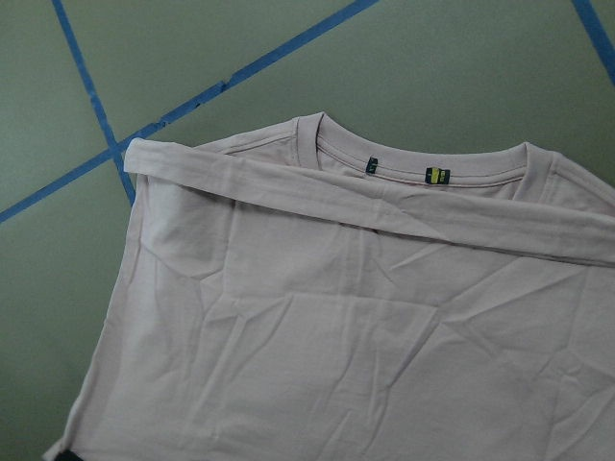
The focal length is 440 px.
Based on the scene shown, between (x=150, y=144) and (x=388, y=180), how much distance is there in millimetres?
219

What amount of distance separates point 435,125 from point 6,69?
0.44 metres

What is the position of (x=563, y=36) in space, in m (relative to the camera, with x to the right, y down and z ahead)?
(0.180, -0.136, 0.312)

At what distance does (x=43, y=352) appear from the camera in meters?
0.45

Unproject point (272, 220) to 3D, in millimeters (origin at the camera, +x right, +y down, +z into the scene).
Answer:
(-31, -7, 376)

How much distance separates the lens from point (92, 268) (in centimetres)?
42.9

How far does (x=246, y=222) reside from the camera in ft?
1.25

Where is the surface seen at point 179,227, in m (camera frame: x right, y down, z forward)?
(-0.117, -0.002, 0.402)

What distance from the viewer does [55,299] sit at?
44.3cm

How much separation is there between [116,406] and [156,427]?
4.6 centimetres

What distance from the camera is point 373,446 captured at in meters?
0.35

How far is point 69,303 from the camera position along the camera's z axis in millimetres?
438

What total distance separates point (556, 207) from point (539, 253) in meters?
0.03

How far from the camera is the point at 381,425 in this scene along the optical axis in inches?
13.85

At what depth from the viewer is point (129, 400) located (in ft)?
1.38

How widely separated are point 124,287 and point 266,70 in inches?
9.39

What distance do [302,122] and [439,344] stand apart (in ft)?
0.68

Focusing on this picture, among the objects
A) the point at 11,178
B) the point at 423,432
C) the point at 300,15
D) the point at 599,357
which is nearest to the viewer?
the point at 599,357

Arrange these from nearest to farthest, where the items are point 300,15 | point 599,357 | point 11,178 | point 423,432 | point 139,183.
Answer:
point 599,357, point 423,432, point 300,15, point 139,183, point 11,178

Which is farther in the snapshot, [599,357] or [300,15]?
[300,15]

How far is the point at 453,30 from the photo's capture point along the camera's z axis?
33.3cm

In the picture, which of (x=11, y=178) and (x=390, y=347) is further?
(x=11, y=178)
